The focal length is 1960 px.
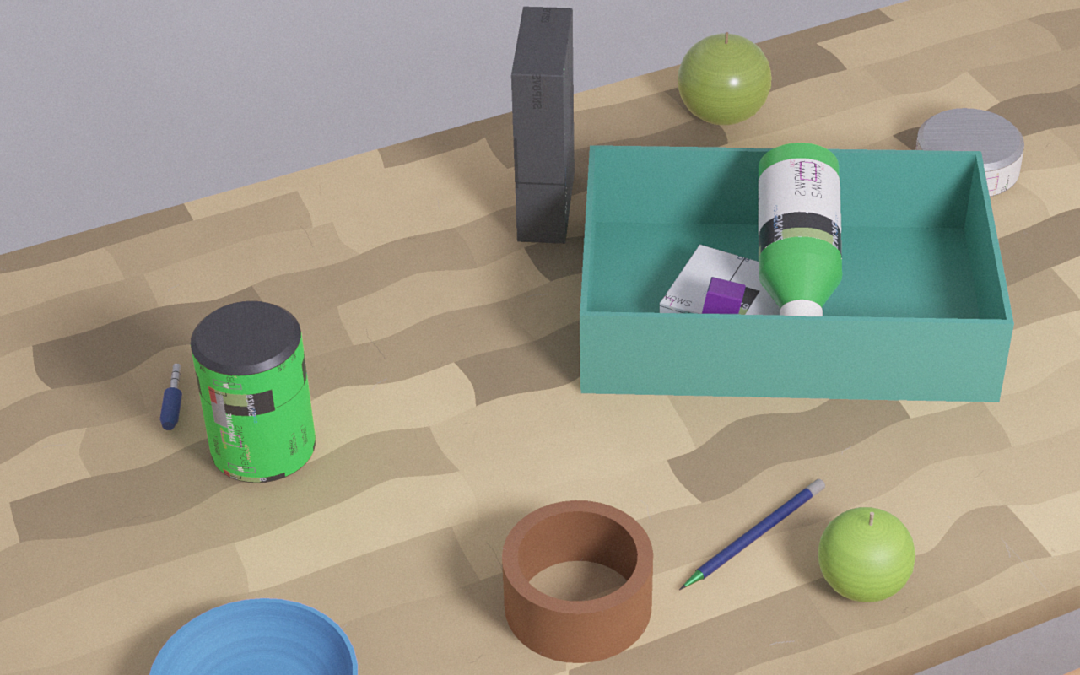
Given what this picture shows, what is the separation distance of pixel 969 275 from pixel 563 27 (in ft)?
1.195

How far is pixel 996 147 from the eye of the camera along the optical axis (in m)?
1.575

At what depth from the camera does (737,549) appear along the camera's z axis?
1299 mm

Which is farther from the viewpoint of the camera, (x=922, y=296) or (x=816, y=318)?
(x=922, y=296)

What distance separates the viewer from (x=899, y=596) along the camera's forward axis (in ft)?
4.179

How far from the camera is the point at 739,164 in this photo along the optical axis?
1520 mm

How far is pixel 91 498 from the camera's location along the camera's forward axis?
1355mm

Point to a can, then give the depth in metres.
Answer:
(254, 391), 1.299 metres

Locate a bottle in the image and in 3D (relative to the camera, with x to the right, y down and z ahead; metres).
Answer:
[799,227], at (0.186, -0.079, 1.410)

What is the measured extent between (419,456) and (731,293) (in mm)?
252

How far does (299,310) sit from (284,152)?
1.250 meters

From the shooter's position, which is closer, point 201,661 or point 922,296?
point 201,661

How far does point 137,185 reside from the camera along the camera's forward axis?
2664mm

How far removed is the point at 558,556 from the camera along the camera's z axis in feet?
4.254

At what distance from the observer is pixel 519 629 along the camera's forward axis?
124.5 centimetres

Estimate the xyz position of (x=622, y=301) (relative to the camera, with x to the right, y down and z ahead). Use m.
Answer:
(0.063, -0.027, 1.493)

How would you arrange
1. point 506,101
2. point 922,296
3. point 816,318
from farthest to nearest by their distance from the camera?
point 506,101 → point 922,296 → point 816,318

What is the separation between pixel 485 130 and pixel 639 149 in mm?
197

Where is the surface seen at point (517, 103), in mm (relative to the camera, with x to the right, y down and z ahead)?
(-17, -174, 1464)
